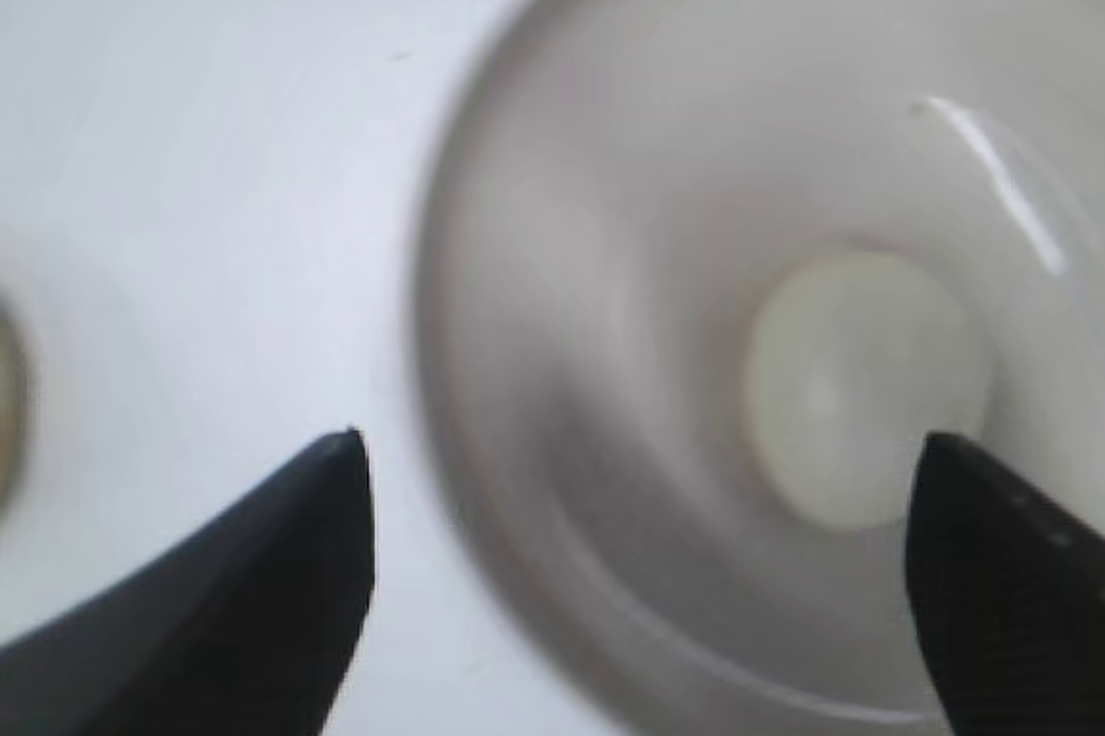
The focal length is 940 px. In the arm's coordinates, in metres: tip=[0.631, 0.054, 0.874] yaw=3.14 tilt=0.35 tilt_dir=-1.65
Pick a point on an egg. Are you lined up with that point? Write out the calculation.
Egg: at (859, 383)
Spot straight below the gripper: (618, 389)
Gap right in the picture ~ 0.058 m
Gap up in the picture ~ 0.002 m
Picture right, in the arm's axes = (cos(yaw), sin(yaw)) = (cos(3.14), sin(3.14)) = (-1.000, 0.002)
Picture up, in the arm's axes = (-sin(yaw), cos(yaw)) = (-0.002, -1.000)
Move = gap right * picture right + gap up * picture up = 0.058 * (-1.000, 0.002) + 0.002 * (-0.002, -1.000) = (-0.058, -0.002) m
New position = tip + move = (0.631, 0.054) + (-0.058, -0.002) = (0.573, 0.052) m
Length of the move = sqrt((-0.058)**2 + (-0.002)**2) = 0.058 m
Lined up (within 0.02 m)? 0.058 >= 0.02, so no
